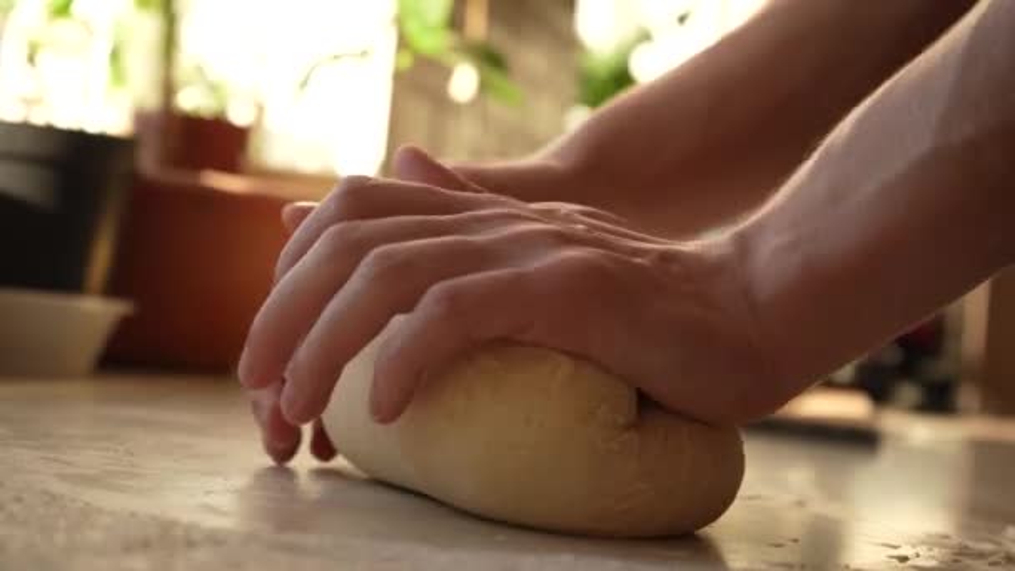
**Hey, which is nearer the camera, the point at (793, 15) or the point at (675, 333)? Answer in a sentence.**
The closer one is the point at (675, 333).

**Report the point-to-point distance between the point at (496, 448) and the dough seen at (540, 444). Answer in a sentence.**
That's roughly 0.016 meters.

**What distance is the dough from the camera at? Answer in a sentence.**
That's 0.732 meters.

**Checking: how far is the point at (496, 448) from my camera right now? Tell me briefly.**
Looks like 0.737 meters.

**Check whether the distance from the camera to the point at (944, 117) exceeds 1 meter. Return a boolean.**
false

